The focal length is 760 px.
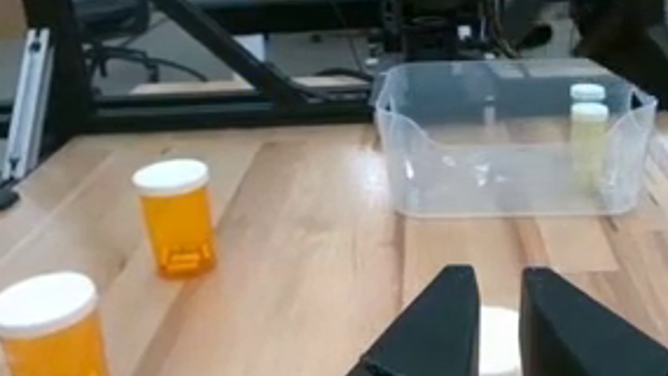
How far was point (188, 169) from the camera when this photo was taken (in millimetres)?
494

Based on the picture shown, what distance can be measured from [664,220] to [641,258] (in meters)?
0.060

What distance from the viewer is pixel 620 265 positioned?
0.457 meters

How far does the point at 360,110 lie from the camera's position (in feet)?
2.466

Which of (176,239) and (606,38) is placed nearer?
(606,38)

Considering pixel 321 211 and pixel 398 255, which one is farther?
pixel 321 211

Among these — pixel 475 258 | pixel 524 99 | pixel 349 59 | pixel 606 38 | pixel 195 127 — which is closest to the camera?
pixel 606 38

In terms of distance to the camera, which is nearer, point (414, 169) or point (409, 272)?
point (409, 272)

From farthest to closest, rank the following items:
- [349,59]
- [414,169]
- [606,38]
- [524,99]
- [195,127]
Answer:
[349,59], [195,127], [524,99], [414,169], [606,38]

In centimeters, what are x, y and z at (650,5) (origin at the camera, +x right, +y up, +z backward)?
(16.1, 9.3, -36.9)

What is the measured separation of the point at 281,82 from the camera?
756mm

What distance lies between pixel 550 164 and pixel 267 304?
8.34 inches

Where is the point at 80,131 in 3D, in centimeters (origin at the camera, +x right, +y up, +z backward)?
(-24.5, 5.6, -78.4)

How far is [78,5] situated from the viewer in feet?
2.678

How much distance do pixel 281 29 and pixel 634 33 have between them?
30.39 inches

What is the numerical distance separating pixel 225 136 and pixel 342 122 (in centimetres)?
11.2

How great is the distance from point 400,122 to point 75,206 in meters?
0.271

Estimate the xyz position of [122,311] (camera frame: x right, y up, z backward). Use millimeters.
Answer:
(-122, -72, -469)

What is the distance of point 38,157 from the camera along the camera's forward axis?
0.732 m

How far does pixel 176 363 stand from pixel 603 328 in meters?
0.358

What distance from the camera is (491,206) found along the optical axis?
0.531 metres

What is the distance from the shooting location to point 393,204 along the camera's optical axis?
55.5 centimetres

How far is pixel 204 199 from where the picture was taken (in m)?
0.493
